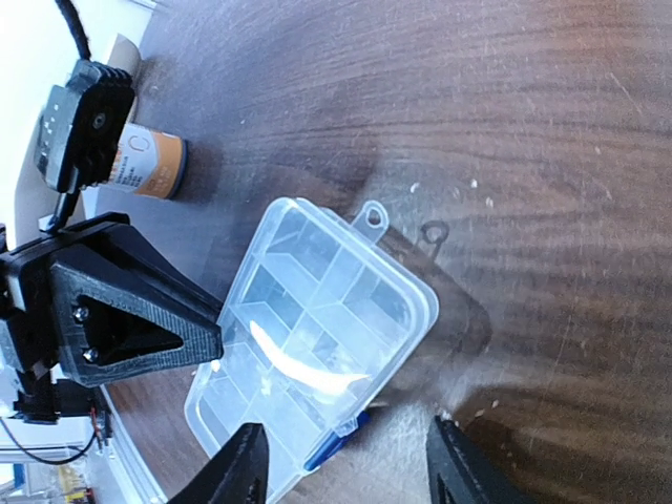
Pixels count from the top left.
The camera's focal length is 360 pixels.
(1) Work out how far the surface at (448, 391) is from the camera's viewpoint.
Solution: 101 millimeters.
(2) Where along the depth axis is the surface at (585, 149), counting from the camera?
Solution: 81 millimeters.
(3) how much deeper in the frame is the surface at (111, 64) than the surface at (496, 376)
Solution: 317 millimeters.
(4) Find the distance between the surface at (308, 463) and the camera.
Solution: 110 millimeters.
